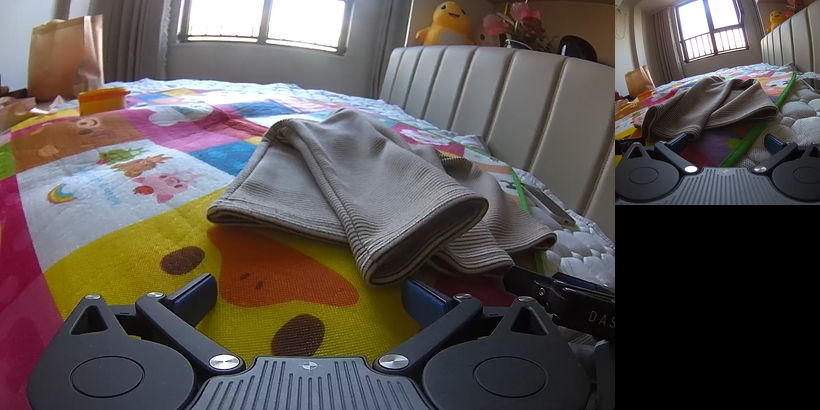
**Question:** Depth estimate for the white quilted mattress at pixel (818, 119), please.
**Answer:** around 13.0 centimeters

**Question:** what is distance of the spot at pixel (693, 28) to the camera
**Answer:** around 218.5 centimeters

**Question:** Which lies at the greater depth: the spot at pixel (671, 70) or the phone at pixel (818, 86)?
**Answer:** the spot at pixel (671, 70)

**Question:** Depth to the padded headboard at pixel (803, 39), please.
**Answer:** around 37.4 centimeters

**Question:** Could you work out the distance between the padded headboard at pixel (803, 39) and the white quilted mattress at pixel (818, 119)?
**Answer:** around 46.3 centimeters

